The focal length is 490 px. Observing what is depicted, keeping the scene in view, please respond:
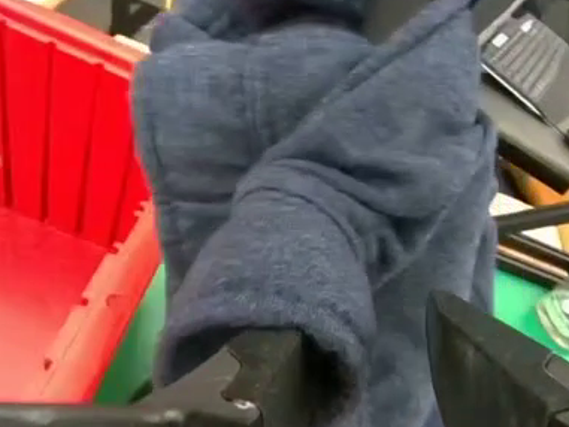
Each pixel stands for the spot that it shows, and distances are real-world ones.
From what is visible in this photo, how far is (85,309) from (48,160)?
227 mm

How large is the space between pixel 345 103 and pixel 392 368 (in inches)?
2.61

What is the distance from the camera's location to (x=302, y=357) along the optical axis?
0.276 feet

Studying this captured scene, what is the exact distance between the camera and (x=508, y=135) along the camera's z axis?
0.795m

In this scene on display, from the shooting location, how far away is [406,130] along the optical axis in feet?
0.377

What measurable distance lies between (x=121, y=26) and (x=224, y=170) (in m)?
2.380

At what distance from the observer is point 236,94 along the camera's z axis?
4.93 inches

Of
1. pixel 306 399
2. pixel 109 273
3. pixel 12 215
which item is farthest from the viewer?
pixel 12 215

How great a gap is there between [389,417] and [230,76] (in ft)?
0.312

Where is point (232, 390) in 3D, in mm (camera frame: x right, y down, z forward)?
(-7, 23, 62)

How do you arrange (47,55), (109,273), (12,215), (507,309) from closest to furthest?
(109,273) < (47,55) < (12,215) < (507,309)

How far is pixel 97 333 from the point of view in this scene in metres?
0.204

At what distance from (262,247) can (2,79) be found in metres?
0.335

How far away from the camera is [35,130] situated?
0.379 meters

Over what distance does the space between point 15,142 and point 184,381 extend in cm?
38.9

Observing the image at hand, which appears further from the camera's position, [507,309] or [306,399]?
[507,309]

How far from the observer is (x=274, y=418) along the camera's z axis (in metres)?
0.066

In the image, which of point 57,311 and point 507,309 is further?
point 507,309

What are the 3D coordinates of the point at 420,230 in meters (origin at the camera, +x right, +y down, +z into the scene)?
(0.033, 0.004, 0.115)

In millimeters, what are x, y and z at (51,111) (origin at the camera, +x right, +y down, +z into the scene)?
(-170, -74, 364)

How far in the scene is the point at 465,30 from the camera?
0.378ft

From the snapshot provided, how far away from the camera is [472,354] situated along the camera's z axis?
76 millimetres

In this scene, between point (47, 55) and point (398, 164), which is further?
point (47, 55)
